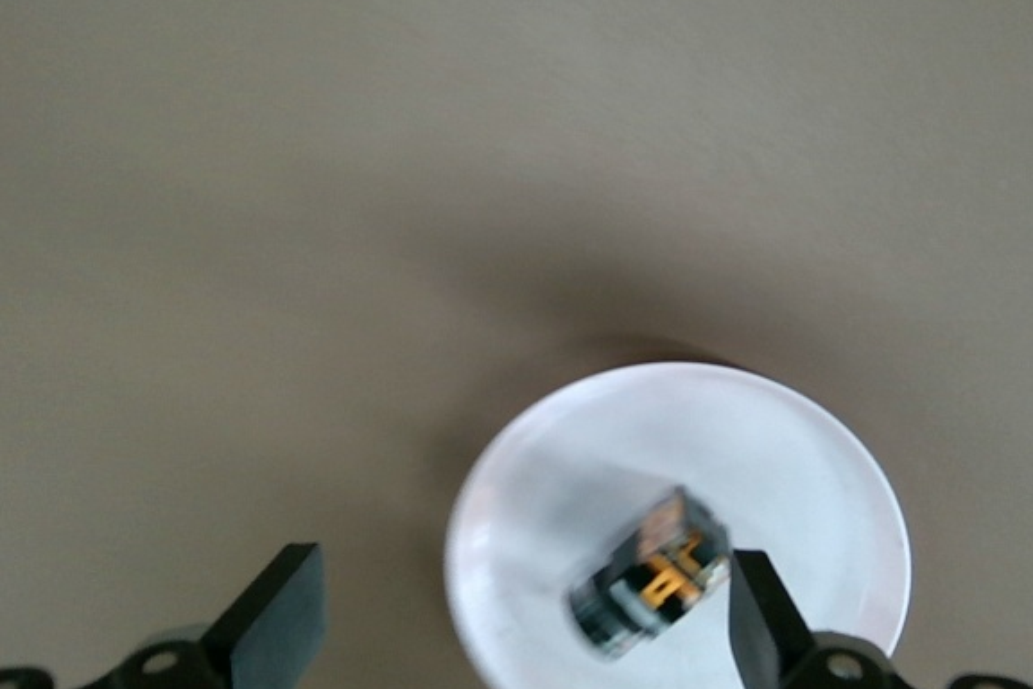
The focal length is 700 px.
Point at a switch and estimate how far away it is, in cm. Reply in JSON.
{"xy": [655, 593], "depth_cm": 26.3}
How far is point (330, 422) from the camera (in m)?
0.30
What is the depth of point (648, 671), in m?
0.30
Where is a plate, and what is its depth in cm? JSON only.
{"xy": [789, 463], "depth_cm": 27.7}
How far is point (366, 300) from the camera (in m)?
0.29
